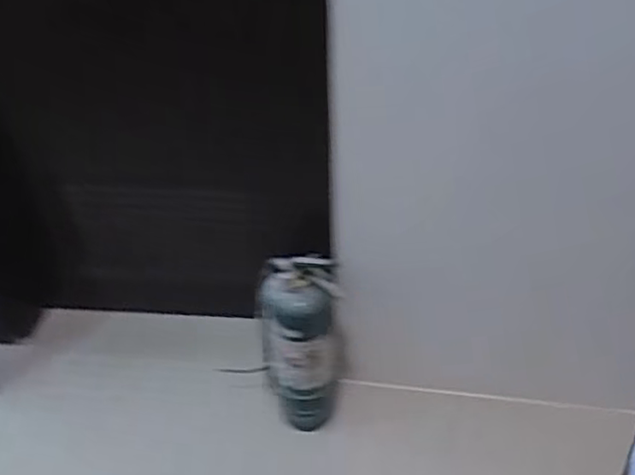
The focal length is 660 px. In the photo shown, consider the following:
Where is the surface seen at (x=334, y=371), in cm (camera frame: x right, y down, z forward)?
(3.4, 26.8, 131.6)

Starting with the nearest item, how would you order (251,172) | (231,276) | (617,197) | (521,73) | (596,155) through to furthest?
(521,73)
(596,155)
(617,197)
(251,172)
(231,276)

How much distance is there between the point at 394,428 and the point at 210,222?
0.65 metres

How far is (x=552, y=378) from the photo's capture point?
1295 mm

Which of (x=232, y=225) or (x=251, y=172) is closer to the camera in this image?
(x=251, y=172)

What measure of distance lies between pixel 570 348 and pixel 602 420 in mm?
460

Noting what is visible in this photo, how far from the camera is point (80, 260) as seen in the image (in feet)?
5.23

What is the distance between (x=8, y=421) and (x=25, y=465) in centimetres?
10.4

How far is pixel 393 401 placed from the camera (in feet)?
4.99

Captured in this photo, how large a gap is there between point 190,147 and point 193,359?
564 millimetres

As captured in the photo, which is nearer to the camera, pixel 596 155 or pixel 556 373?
pixel 596 155

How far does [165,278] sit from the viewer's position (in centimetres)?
168.4

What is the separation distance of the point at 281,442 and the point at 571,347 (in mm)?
738

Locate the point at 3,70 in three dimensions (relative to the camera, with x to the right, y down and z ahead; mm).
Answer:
(-563, -300, 1194)

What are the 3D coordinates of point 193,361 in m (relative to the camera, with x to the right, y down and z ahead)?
(-0.299, 0.301, 1.598)

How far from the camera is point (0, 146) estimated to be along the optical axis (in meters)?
1.39

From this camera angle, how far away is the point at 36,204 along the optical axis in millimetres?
1478

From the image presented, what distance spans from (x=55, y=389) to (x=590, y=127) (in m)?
1.37

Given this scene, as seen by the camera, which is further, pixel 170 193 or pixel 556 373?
pixel 170 193

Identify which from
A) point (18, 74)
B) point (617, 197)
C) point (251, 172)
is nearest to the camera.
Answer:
point (617, 197)

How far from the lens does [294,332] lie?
120.5 cm

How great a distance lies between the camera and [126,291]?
1690 millimetres

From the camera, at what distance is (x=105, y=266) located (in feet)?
5.30
